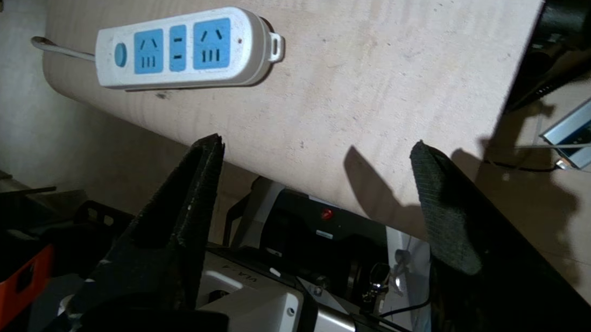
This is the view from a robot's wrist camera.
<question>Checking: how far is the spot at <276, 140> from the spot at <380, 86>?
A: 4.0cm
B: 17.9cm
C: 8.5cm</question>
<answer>C</answer>
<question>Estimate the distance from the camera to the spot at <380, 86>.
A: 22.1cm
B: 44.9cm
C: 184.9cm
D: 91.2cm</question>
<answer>A</answer>
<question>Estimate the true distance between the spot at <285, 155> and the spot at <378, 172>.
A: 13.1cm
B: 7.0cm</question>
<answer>B</answer>
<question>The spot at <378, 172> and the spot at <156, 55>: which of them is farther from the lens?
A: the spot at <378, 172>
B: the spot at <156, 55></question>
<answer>B</answer>
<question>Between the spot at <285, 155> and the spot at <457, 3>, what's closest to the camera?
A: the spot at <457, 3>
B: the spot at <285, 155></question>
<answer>A</answer>
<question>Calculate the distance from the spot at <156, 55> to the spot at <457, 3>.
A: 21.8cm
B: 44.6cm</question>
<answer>A</answer>
